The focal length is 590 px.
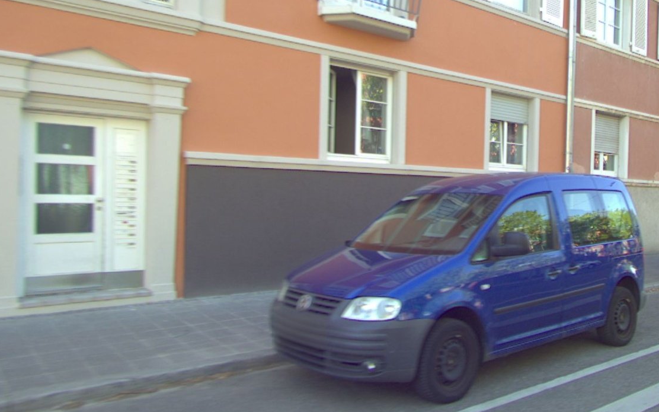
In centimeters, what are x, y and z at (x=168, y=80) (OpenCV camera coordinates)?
(-196, -149, 751)

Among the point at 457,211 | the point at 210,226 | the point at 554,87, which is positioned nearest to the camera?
the point at 457,211

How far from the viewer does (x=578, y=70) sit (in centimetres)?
1270

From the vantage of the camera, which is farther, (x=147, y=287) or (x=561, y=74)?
(x=561, y=74)

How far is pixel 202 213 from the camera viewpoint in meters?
7.92

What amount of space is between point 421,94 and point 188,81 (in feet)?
13.3

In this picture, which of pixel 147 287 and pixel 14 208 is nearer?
pixel 14 208

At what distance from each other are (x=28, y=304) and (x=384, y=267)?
14.4 ft

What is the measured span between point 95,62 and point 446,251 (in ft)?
15.9

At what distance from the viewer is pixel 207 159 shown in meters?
7.90

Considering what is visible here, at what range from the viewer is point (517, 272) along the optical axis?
4.81m

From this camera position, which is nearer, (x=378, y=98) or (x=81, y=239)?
(x=81, y=239)

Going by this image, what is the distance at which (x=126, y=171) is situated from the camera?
7640mm

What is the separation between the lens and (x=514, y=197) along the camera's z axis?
5133 mm

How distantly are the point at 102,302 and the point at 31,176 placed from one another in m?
1.59

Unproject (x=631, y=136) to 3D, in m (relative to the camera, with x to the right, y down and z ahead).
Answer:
(7.62, -1.70, 14.04)

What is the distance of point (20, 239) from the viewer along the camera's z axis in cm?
706

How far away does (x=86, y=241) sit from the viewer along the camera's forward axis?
746 cm

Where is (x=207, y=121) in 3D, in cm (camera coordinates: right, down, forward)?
(-158, -107, 796)

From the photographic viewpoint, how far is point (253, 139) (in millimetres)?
8350

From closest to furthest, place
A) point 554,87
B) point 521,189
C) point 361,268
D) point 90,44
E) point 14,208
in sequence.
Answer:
point 361,268 → point 521,189 → point 14,208 → point 90,44 → point 554,87

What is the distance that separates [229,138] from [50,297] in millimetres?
2795

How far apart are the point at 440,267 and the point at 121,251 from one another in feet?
15.4
